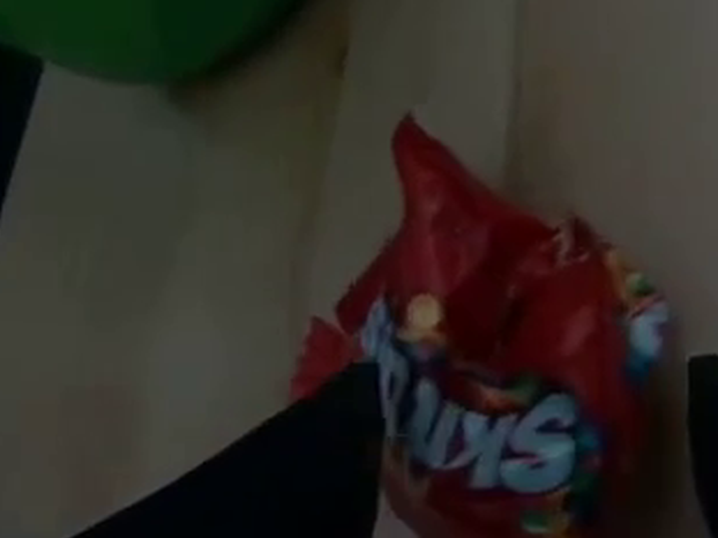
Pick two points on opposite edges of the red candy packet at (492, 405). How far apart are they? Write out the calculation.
Physical size ≈ 4.4 cm
Endpoints: (396, 511), (622, 264)
Apparent size = √((622 − 396)² + (511 − 264)²) = 335 px
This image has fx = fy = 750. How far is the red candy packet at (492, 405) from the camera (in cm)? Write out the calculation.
Depth = focal length × physical size ÷ apparent size = 750 × 4.4 ÷ 335 = 9.9 cm
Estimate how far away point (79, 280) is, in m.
0.201
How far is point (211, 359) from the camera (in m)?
0.163
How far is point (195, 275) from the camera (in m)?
0.175
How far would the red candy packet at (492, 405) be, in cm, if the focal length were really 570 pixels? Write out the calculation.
Depth = focal length × physical size ÷ apparent size = 570 × 4.4 ÷ 335 = 7.5 cm
